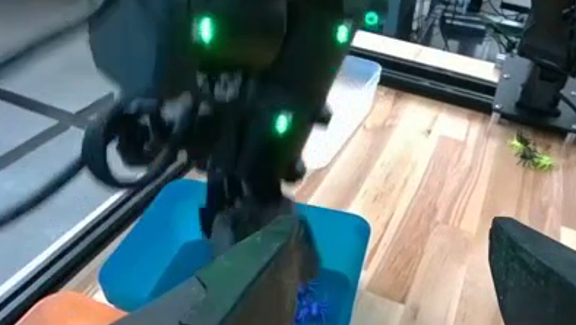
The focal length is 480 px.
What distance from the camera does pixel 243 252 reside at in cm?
8.4

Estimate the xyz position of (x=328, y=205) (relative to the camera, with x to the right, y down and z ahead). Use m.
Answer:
(0.045, 0.047, 0.514)

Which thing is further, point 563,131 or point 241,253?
point 563,131

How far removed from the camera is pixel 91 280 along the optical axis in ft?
1.434

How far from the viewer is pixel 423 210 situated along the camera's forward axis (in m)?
0.510

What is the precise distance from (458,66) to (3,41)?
2792mm

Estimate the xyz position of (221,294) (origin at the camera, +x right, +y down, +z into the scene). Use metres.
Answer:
(-0.009, 0.019, 0.070)

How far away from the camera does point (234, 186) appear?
0.281m

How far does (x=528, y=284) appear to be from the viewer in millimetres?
80

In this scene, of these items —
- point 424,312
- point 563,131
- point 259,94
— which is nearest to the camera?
point 259,94

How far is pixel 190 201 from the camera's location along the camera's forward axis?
1.444ft

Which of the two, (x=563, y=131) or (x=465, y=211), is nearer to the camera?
(x=465, y=211)

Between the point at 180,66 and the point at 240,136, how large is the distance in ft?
0.232

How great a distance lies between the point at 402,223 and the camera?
494mm

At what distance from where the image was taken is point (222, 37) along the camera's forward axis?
0.650 feet

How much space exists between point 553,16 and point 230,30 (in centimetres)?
46.0

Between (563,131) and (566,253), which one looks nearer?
(566,253)

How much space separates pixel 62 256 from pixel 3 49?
2.748 meters

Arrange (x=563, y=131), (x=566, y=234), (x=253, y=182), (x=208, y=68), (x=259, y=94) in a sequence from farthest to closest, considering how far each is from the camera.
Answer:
(x=563, y=131)
(x=566, y=234)
(x=253, y=182)
(x=259, y=94)
(x=208, y=68)

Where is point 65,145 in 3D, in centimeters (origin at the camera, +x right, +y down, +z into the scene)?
(-89.5, -6.9, 206.9)

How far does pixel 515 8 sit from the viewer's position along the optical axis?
108.53 inches

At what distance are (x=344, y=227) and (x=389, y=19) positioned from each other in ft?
5.445
